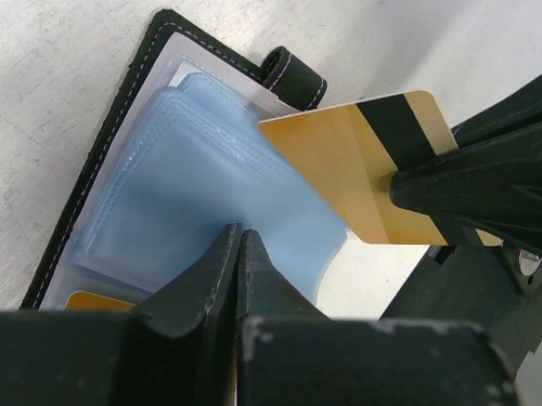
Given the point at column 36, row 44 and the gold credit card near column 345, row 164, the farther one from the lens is the gold credit card near column 345, row 164.
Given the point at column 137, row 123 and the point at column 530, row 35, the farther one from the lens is the point at column 530, row 35.
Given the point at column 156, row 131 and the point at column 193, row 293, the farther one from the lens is the point at column 156, row 131.
